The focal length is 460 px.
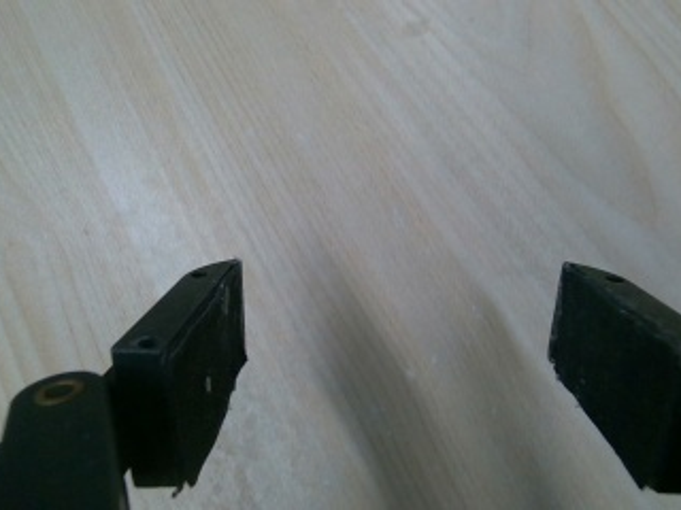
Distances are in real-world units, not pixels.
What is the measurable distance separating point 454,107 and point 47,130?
0.13 m

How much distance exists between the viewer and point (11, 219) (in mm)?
147

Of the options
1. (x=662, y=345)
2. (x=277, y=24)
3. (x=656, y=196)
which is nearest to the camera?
(x=662, y=345)

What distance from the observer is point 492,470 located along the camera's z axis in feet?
0.39

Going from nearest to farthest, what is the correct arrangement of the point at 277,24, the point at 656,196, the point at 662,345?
the point at 662,345 < the point at 656,196 < the point at 277,24

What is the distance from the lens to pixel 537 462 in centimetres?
11.8

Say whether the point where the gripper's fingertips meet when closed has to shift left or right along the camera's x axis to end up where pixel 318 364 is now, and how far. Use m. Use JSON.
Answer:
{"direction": "left", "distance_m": 0.018}

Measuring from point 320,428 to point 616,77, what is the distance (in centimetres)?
13.1

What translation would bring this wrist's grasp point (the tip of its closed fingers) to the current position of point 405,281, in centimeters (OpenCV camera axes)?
(0.6, 0.1, 1.8)

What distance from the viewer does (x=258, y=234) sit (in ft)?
0.45

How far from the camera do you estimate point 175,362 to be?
6.6 cm

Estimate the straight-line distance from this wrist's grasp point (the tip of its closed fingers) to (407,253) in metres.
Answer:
0.02

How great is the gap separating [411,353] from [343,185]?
5.2 centimetres

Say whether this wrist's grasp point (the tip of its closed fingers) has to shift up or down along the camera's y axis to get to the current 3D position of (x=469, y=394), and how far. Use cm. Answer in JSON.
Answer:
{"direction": "down", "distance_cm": 3.1}

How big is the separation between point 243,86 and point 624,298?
0.12 m

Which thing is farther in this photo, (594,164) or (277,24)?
(277,24)

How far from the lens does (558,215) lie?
12.7cm

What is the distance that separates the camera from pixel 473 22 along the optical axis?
140 millimetres

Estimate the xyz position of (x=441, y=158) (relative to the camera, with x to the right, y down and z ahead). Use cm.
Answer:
(2.9, -2.8, 13.4)

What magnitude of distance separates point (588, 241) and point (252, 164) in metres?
0.10

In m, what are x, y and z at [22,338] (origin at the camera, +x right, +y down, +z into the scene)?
(-0.096, 0.025, 0.141)

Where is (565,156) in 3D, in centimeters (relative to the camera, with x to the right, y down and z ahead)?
(6.4, -2.8, 12.9)

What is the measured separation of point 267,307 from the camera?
0.437 ft

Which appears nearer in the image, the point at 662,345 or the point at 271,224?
the point at 662,345

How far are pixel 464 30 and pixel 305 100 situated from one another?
0.05 metres

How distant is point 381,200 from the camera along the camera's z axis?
0.440 ft

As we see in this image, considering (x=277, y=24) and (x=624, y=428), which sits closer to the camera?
(x=624, y=428)
